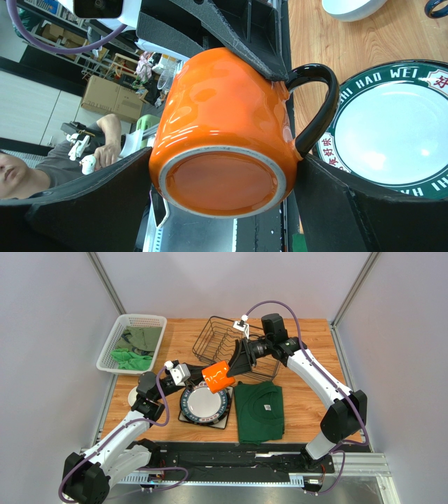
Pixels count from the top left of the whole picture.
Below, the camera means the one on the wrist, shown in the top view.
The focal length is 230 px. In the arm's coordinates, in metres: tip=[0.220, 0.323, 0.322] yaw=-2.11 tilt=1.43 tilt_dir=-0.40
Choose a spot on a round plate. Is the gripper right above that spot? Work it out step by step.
Round plate: at (389, 131)
Going straight down, the gripper lands at: (368, 203)
Offset right in the picture ≈ 0.060 m
Offset up in the picture ≈ 0.090 m
Picture right, in the arm's axes = (cos(yaw), sin(yaw)) = (cos(-2.11), sin(-2.11)) = (-0.513, -0.858)
Picture up, in the arm's axes = (-sin(yaw), cos(yaw)) = (0.858, -0.513)
Move = offset right * picture right + offset up * picture up = 0.060 * (-0.513, -0.858) + 0.090 * (0.858, -0.513) = (0.046, -0.098) m
Goal = tip + move = (0.220, 0.323) + (0.046, -0.098) = (0.266, 0.225) m
Distance to move = sqrt(0.046^2 + (-0.098)^2) = 0.108 m
Lined up (within 0.02 m)? 0.108 >= 0.02, so no
